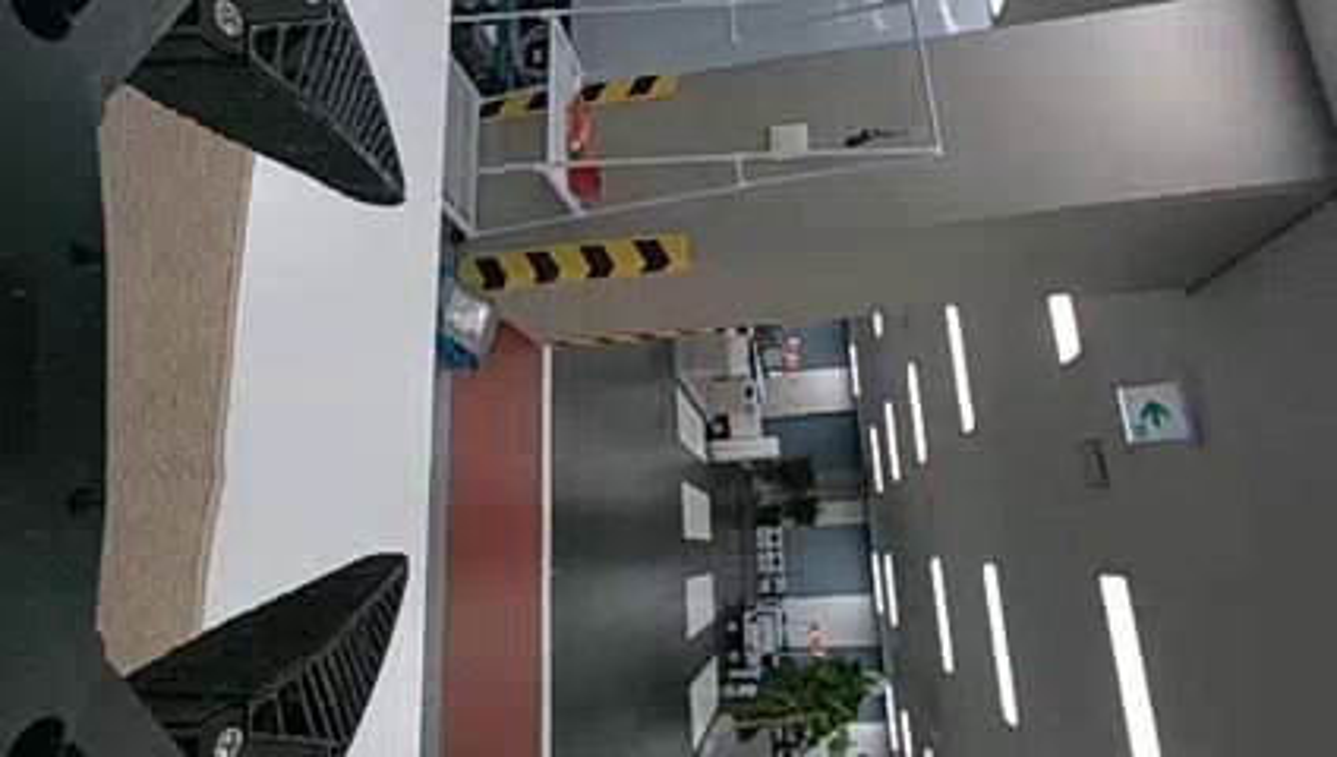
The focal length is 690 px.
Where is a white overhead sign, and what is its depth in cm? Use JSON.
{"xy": [1152, 405], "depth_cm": 271.7}
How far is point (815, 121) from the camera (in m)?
2.24
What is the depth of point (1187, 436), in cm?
266.7
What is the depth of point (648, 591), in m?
4.97
